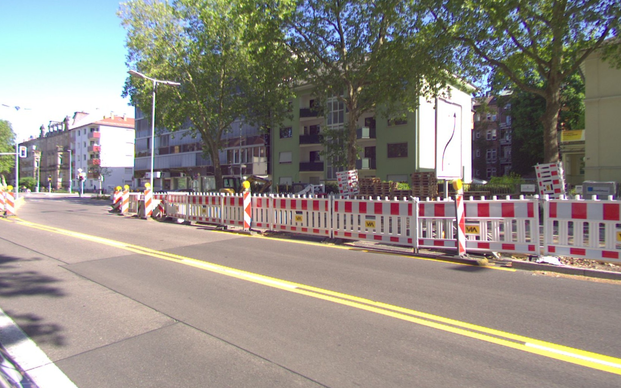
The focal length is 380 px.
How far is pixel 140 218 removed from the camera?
16449mm

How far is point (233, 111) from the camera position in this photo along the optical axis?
122 ft

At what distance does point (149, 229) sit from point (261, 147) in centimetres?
3236

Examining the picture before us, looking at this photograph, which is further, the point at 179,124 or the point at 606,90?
the point at 179,124

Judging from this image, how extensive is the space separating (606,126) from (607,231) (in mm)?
12169

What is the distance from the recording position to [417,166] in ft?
105

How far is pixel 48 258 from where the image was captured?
7754 mm

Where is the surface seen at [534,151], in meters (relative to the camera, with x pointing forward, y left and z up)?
(57.94, -34.32, 6.33)

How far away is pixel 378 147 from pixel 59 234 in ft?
89.2

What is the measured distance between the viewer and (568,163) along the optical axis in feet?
200

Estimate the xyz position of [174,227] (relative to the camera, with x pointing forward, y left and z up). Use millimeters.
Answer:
(13026, 4638, -1099)

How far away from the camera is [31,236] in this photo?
36.7 feet

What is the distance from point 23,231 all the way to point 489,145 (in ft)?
264

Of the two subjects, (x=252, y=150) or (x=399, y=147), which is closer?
(x=399, y=147)

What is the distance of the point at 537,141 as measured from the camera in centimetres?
5589

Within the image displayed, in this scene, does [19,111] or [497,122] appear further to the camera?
[497,122]

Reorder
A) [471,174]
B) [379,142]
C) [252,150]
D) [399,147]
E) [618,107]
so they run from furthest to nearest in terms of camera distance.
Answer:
[252,150]
[471,174]
[399,147]
[379,142]
[618,107]

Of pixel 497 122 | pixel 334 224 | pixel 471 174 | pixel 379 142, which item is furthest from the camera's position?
pixel 497 122

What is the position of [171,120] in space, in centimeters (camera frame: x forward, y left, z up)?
(3881, 1434, 740)

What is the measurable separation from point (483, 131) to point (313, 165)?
54004 mm

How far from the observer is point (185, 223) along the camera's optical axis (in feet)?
44.0

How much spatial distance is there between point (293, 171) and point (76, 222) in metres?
27.4

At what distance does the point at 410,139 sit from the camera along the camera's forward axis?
32374 mm
